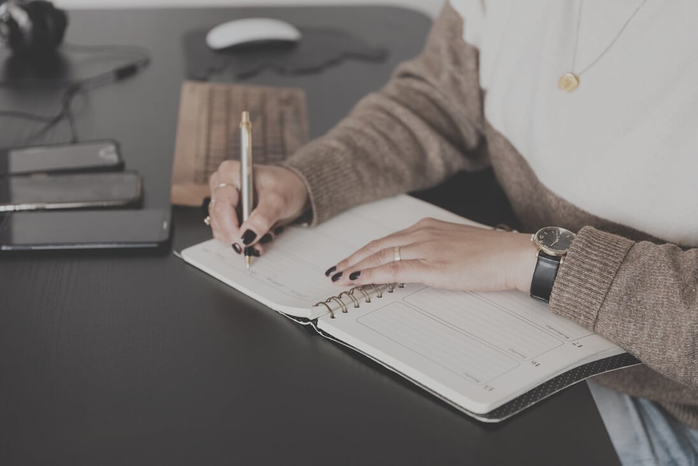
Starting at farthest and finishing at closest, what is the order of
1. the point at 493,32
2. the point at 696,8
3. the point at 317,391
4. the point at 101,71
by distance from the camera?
the point at 101,71 > the point at 493,32 > the point at 696,8 > the point at 317,391

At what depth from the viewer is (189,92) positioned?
1.16 meters

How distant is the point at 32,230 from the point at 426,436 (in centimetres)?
52

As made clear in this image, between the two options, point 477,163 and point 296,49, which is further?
point 296,49

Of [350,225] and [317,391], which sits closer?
[317,391]

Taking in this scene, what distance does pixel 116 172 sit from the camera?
933mm

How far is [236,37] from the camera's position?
1.35 m

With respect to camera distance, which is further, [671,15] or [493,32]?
[493,32]

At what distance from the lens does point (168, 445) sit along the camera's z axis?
1.81 ft

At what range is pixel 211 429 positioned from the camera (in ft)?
1.86

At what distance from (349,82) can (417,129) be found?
33cm

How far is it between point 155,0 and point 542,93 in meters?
1.34

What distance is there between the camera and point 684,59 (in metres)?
0.75

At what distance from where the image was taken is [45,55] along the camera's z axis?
131 cm

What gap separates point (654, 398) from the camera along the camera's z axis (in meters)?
0.88

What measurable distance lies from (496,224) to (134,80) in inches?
28.1

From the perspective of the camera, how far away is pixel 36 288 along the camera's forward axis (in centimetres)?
73

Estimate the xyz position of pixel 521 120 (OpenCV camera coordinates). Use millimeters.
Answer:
(230, -150, 920)

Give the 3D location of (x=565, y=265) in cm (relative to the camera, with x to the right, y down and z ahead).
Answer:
(22, 3, 69)

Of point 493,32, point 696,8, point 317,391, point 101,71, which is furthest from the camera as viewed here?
point 101,71

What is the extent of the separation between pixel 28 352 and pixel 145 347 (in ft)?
0.35

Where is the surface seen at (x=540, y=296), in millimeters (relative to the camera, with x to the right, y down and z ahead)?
(197, 65, 709)

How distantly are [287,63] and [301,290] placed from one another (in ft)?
2.40
